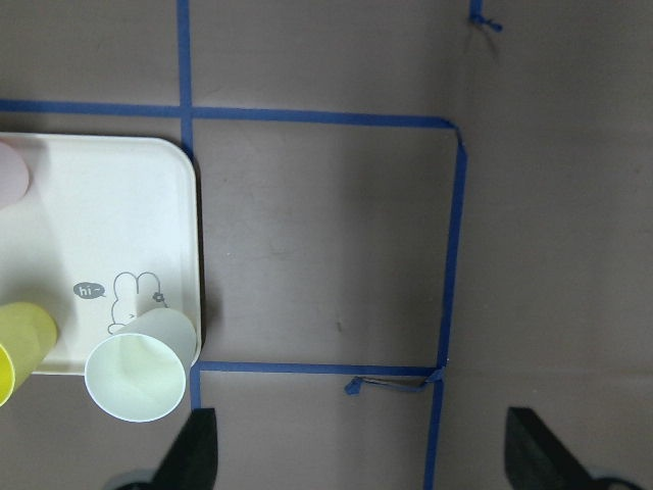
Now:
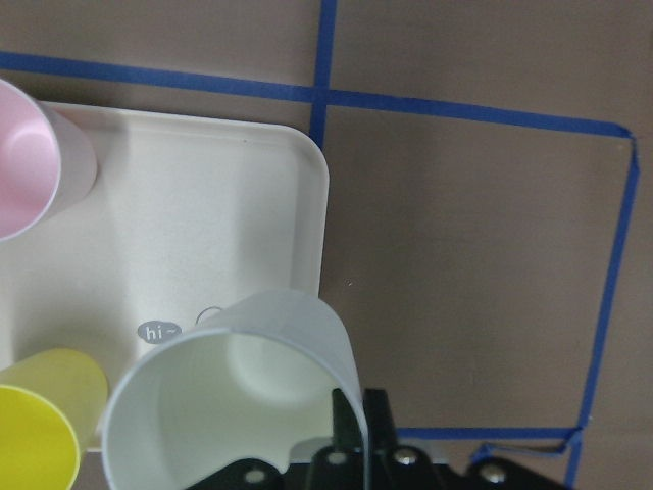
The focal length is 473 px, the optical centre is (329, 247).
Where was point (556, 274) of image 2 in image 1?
[400, 242]
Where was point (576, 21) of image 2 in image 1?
[396, 31]
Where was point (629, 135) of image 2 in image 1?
[453, 126]
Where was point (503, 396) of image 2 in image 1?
[364, 341]
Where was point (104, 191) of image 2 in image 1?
[37, 192]
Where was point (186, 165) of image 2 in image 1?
[92, 171]
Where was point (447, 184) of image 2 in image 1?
[297, 173]
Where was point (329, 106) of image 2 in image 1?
[194, 119]
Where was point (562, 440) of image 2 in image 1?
[423, 377]
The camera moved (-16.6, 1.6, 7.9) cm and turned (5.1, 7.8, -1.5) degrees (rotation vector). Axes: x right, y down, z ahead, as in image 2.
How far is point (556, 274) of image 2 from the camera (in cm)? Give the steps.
Same point in image 1: (400, 242)
Lens distortion: small
Corrected for the turn = (400, 242) rotated by (-5.1, -7.8, 1.5) degrees = (335, 285)
Shift in x = 335 - 556 = -221 px
Pixels from centre = 335 - 329 = 6 px
Depth = (focal length × move right - pixels from centre × move ahead) / shift = (473 × (-16.6) - 6 × 7.9) / (-221) = (-7851.8 - 47.4) / (-221) = -7899.2 / (-221) = 35.7 cm
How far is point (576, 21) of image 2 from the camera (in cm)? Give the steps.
Same point in image 1: (396, 31)
Lens distortion: small
Corrected for the turn = (396, 31) rotated by (-5.1, -7.8, 1.5) degrees = (335, 83)
Shift in x = 335 - 576 = -241 px
Pixels from centre = 335 - 329 = 6 px
Depth = (focal length × move right - pixels from centre × move ahead) / shift = (473 × (-16.6) - 6 × 7.9) / (-241) = (-7851.8 - 47.4) / (-241) = -7899.2 / (-241) = 32.8 cm
